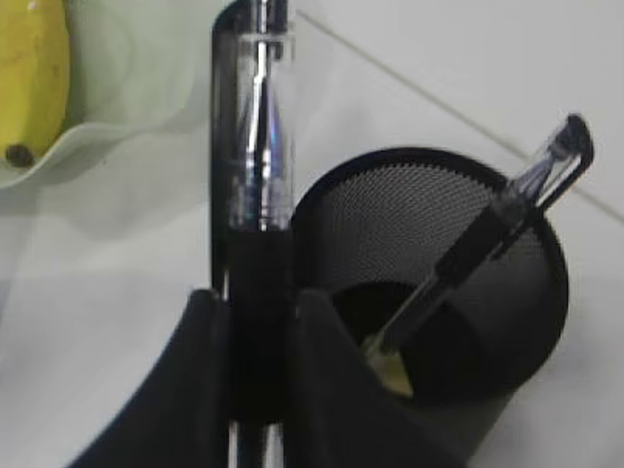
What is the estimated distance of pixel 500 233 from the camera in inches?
9.48

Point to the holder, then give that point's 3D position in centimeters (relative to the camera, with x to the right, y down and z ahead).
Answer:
(493, 337), at (6.8, 3.8, 30.1)

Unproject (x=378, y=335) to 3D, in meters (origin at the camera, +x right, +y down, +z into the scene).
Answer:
(0.025, 0.039, 0.303)

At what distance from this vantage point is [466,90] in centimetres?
39.2

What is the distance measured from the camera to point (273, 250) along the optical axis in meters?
0.114

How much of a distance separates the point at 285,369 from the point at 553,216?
0.275 m

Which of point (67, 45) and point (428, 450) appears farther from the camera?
point (67, 45)

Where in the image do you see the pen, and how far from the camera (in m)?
(257,137), 0.114 m

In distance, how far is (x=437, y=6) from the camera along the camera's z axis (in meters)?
0.420

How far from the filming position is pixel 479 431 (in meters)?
0.270

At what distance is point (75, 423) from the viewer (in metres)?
0.310

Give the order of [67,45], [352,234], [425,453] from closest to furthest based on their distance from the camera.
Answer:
[425,453] → [352,234] → [67,45]

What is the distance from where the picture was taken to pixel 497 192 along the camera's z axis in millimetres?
245

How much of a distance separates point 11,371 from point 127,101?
145 mm

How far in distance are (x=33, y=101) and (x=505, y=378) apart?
0.758 ft

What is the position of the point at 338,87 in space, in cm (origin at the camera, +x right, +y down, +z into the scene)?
(1.4, -7.6, 39.3)

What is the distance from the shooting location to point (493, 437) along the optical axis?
30.9cm

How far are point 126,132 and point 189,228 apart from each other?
5.4 centimetres

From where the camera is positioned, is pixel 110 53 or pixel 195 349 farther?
pixel 110 53
